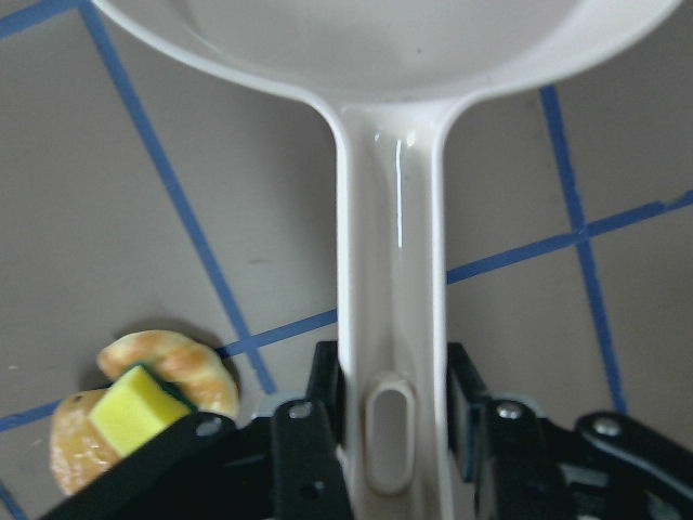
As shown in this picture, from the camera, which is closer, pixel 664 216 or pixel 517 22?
pixel 517 22

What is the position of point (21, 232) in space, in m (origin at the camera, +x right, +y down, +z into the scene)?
(-0.209, -0.017, 0.316)

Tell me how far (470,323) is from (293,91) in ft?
0.77

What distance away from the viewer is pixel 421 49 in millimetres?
179

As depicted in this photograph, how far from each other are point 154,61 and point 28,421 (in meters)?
0.26

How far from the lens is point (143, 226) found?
31.4 cm

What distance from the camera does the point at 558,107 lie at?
30.6cm

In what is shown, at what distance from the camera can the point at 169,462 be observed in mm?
92

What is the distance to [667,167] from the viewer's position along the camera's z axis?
31.7cm

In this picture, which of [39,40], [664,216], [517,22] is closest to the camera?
[517,22]

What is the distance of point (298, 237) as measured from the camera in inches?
12.47

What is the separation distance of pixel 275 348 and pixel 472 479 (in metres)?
0.23

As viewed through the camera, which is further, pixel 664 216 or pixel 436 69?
pixel 664 216

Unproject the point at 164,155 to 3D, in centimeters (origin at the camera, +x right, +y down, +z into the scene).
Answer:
(-11.5, -6.4, 30.8)

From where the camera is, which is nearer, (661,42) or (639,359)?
(661,42)

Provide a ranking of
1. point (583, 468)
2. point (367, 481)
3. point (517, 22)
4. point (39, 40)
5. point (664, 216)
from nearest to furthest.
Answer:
1. point (583, 468)
2. point (367, 481)
3. point (517, 22)
4. point (39, 40)
5. point (664, 216)

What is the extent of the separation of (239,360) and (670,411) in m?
0.30

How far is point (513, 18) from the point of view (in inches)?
6.95

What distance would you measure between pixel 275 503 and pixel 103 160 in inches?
11.11

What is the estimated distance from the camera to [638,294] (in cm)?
33.6

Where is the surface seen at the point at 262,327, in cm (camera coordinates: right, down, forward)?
(-5.9, 4.6, 33.3)

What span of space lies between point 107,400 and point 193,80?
198mm

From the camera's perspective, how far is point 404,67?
7.06 inches
